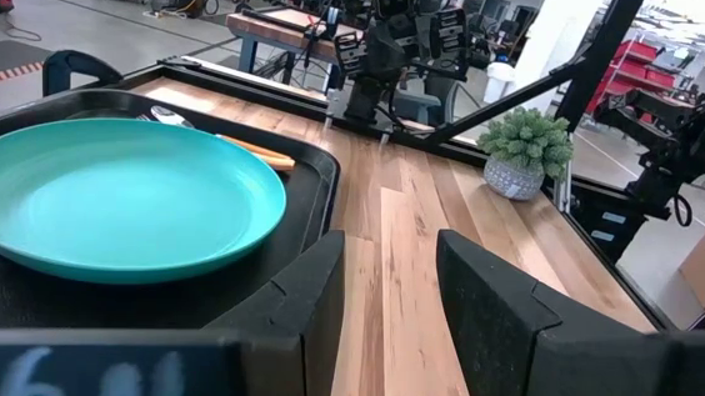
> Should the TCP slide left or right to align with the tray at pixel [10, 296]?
I'd say left.
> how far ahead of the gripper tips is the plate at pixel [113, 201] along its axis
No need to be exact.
Approximately 0.24 m.
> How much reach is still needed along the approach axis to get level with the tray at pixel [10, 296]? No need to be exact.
Around 0.12 m forward.
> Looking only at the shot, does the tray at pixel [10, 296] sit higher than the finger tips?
No.
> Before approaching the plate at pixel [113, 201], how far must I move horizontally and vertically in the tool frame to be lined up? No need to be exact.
You'd move 0.23 m left and 0.09 m down.
